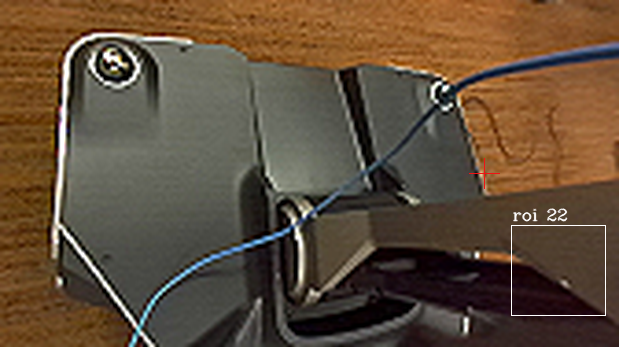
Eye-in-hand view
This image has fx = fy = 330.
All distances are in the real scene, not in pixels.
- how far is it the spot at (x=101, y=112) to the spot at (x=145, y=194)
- Approx. 109 mm
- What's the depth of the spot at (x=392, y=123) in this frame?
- Approx. 571 mm
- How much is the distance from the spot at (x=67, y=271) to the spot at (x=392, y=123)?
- Approx. 490 mm
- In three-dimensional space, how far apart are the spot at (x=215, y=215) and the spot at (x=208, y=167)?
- Approx. 62 mm
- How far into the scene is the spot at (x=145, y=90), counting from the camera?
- Approx. 416 mm
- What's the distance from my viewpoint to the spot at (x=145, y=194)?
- Approx. 386 mm
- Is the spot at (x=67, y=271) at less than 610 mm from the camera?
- Yes
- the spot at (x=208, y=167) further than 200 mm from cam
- Yes
